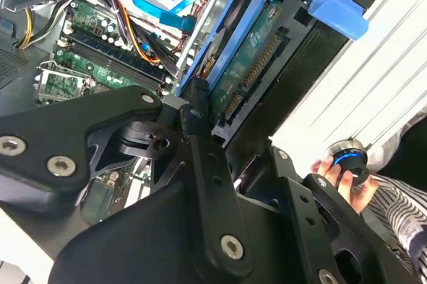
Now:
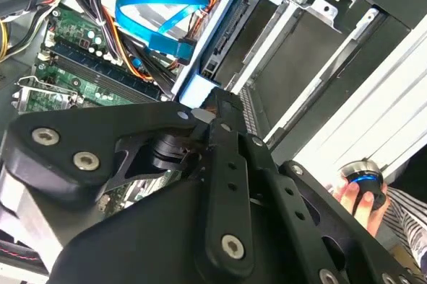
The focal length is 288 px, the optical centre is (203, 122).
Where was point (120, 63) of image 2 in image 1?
[130, 48]
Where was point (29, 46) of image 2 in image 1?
[49, 34]
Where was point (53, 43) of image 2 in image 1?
[71, 31]
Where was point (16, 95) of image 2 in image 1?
[38, 78]
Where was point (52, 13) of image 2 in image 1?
[70, 4]
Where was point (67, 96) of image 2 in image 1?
[82, 79]
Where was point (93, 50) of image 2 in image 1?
[106, 37]
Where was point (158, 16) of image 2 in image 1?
[163, 7]
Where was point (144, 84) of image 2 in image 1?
[151, 68]
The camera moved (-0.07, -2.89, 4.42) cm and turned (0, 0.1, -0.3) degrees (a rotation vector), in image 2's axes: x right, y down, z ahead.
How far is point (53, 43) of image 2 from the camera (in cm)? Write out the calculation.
Match in image 1: (71, 31)
Lens distortion: small
With the camera's turn undone = (71, 31) rotated by (0, -0.1, 0.3) degrees = (71, 30)
Shift in x = 71 - 53 = 18 px
Pixels from centre = 71 - 203 = -132 px
Depth = (focal length · move right - pixels from centre · move ahead) / shift = (288 · (-0.07) - (-132) · 4.42) / 18 = (-20.16 - (-583.44)) / 18 = 563.28 / 18 = 31.3 cm
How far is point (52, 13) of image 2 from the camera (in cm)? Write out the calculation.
Match in image 1: (70, 4)
Lens distortion: small
With the camera's turn undone = (70, 4) rotated by (0, -0.1, 0.3) degrees = (70, 3)
Shift in x = 70 - 52 = 18 px
Pixels from centre = 70 - 203 = -133 px
Depth = (focal length · move right - pixels from centre · move ahead) / shift = (288 · (-0.07) - (-133) · 4.42) / 18 = (-20.16 - (-587.86)) / 18 = 567.7 / 18 = 31.5 cm
